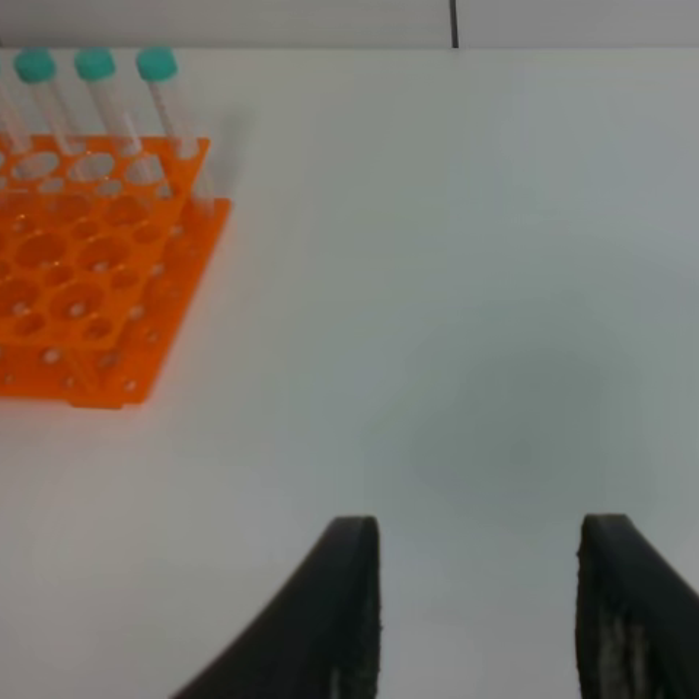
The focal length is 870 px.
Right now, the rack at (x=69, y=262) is 39.7 cm from the gripper tips.
